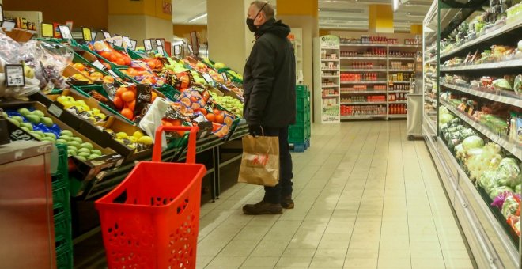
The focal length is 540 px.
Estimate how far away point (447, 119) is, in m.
6.918
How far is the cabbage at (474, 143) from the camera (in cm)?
474.2
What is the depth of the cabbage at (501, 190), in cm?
326.6
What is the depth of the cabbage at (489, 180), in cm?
352.5
